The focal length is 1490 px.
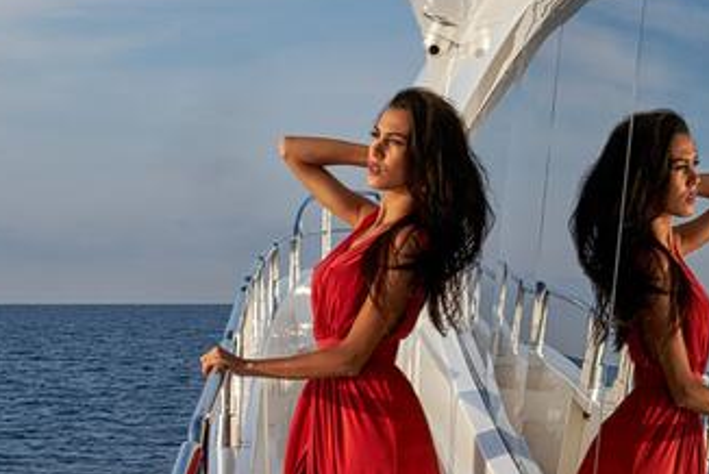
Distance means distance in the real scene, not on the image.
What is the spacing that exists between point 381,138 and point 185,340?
222 ft

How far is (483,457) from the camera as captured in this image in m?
3.29

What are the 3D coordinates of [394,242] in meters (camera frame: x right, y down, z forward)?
(0.06, 0.01, 2.29)

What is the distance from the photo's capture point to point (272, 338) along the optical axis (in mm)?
5644

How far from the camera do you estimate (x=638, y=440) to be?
2.12 metres

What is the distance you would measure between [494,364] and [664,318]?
1578 millimetres

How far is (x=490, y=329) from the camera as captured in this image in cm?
370

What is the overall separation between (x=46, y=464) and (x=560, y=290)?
100.0ft

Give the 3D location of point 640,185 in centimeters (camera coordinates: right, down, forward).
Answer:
(38, -7, 204)

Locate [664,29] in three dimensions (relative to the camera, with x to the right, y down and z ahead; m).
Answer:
(0.40, -0.27, 2.03)

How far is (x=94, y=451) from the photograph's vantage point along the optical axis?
3287 centimetres

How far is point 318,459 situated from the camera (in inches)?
95.0

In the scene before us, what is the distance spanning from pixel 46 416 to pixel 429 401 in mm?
36418

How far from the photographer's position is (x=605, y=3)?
2.43 metres

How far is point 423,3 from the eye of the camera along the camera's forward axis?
4716mm

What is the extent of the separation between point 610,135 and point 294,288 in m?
4.74

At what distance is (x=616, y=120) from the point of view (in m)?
2.22
